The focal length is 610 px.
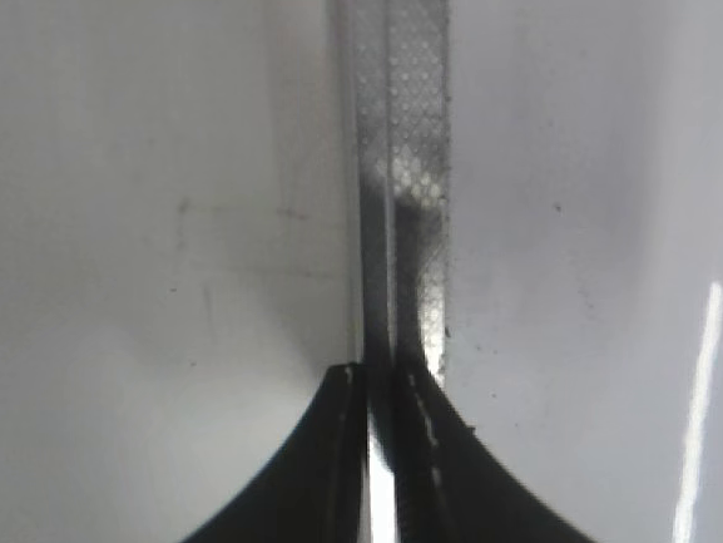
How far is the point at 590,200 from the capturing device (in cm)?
11.2

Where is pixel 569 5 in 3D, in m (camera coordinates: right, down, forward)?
(0.033, -0.043, 0.099)

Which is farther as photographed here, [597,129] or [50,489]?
[50,489]

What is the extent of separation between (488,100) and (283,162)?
3.6 cm

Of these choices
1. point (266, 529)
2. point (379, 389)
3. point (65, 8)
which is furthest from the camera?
point (379, 389)

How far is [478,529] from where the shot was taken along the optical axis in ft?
0.225

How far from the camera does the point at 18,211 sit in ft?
0.353

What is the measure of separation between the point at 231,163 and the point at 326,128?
18 millimetres

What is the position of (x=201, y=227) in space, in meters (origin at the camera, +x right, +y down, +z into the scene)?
(-0.028, -0.008, 0.109)

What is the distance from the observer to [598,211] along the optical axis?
0.370ft

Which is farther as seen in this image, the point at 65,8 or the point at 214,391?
the point at 214,391

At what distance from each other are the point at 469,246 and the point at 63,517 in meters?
0.101

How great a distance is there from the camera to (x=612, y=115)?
0.351 feet

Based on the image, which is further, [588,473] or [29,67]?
[588,473]

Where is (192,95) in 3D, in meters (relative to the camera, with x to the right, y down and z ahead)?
(-0.028, -0.029, 0.102)

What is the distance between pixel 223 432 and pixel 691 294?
0.096m

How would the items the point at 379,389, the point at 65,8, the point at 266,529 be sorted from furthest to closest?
the point at 379,389 → the point at 65,8 → the point at 266,529

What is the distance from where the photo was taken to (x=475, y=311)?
11.6 centimetres

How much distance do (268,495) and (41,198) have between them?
6.7cm

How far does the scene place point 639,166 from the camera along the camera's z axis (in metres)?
0.111

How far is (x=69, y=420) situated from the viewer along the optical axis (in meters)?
0.123

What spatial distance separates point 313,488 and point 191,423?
0.173 feet

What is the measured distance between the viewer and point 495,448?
0.128 metres
